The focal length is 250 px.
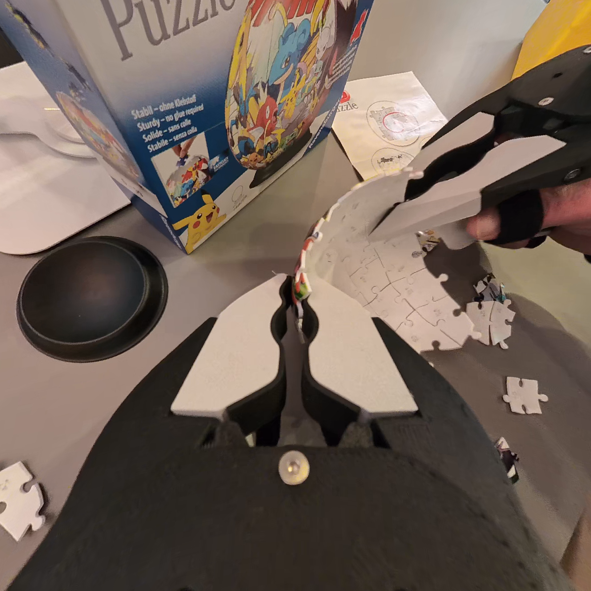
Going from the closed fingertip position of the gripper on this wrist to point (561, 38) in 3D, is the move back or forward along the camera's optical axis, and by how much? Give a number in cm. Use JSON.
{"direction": "forward", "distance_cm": 10.9}

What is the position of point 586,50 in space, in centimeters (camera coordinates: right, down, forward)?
(16.4, -13.7, 13.9)

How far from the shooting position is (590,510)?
0.19 m

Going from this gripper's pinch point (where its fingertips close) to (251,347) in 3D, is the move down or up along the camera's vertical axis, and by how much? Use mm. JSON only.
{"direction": "down", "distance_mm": 27}

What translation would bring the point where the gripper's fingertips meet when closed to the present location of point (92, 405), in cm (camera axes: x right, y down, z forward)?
(-12.8, 7.9, 1.3)

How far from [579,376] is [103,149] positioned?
386mm

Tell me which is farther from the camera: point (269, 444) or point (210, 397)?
point (269, 444)

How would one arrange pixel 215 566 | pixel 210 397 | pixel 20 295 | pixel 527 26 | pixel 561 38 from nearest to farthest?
pixel 215 566 < pixel 210 397 < pixel 20 295 < pixel 561 38 < pixel 527 26

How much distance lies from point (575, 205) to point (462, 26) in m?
0.42

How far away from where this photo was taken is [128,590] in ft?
0.12

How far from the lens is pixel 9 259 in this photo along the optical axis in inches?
6.79

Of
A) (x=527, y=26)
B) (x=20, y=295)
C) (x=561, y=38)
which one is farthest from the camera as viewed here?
(x=527, y=26)

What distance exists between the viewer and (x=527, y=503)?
7.13 inches

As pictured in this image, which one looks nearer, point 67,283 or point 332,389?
point 332,389

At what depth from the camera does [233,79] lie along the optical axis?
0.388ft

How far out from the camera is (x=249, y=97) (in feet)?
0.44

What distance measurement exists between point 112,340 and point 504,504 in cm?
19.6

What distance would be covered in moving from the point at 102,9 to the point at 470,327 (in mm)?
232

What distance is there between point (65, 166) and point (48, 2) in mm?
182

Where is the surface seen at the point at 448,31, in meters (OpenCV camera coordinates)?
(0.217, -0.375, 0.352)

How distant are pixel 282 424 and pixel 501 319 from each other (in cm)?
21.0

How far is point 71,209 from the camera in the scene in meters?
0.19

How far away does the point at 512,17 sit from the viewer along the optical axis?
395 mm

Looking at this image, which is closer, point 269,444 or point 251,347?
point 251,347

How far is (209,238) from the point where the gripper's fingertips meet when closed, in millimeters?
98

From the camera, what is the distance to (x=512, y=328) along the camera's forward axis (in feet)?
0.73

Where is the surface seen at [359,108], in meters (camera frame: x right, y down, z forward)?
(0.071, -0.205, 0.272)
